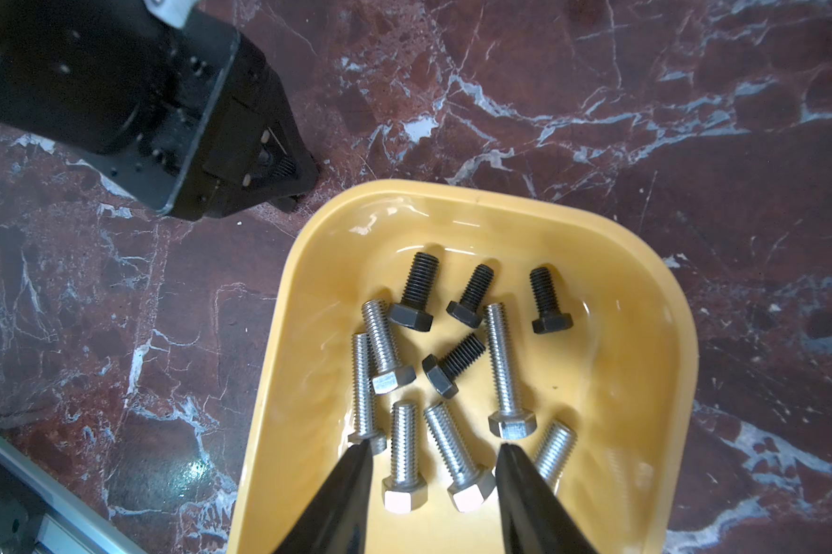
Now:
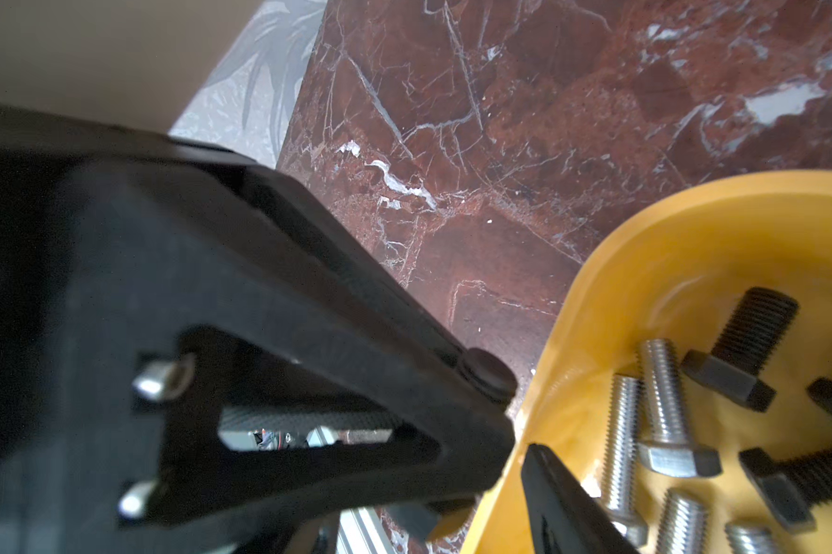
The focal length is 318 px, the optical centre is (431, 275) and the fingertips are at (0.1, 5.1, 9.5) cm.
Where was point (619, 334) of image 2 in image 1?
[347, 302]
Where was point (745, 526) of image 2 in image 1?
[431, 406]
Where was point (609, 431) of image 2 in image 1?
[354, 379]
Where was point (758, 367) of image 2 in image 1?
[424, 304]
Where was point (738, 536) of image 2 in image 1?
[428, 413]
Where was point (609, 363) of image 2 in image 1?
[348, 327]
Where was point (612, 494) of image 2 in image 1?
[361, 424]
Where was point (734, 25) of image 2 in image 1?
[391, 69]
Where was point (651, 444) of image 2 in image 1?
[376, 375]
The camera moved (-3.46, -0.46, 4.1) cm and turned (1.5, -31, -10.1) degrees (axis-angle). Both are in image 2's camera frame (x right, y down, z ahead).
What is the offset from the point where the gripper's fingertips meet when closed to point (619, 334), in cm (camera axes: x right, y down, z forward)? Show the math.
Same point in image 1: (347, 302)
Lens distortion: small
Without the rotation = (347, 302) rotated by (-1.5, 31, 10.1) degrees = (518, 311)
Parallax in x = 518 - 619 = -101 px
Pixels from centre = 518 - 431 = 87 px
Depth = (focal length * move right - pixels from centre * move ahead) / parallax = (318 * (-3.46) - 87 * 4.1) / (-101) = (-1100.28 - 356.7) / (-101) = -1456.98 / (-101) = 14.4 cm
Right of the camera ≈ 8.5 cm
Down from the camera ≈ 2.5 cm
From the fingertips = (right, down, depth) - fingertips = (8.5, 2.5, 14.4) - (0.1, 5.1, 9.5) = (8.4, -2.6, 4.9) cm
Between the fingers? no
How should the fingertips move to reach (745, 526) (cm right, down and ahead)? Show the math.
Same point in image 1: (431, 406)
Lens distortion: small
Without the rotation = (431, 406) rotated by (-1.5, 31, 10.1) degrees = (592, 450)
Parallax in x = 592 - 745 = -153 px
Pixels from centre = 592 - 431 = 161 px
Depth = (focal length * move right - pixels from centre * move ahead) / parallax = (318 * (-3.46) - 161 * 4.1) / (-153) = (-1100.28 - 660.1) / (-153) = -1760.38 / (-153) = 11.5 cm
Right of the camera ≈ 11.4 cm
Down from the camera ≈ 8.5 cm
From the fingertips = (right, down, depth) - fingertips = (11.4, 8.5, 11.5) - (0.1, 5.1, 9.5) = (11.3, 3.4, 2.0) cm
Between the fingers? no
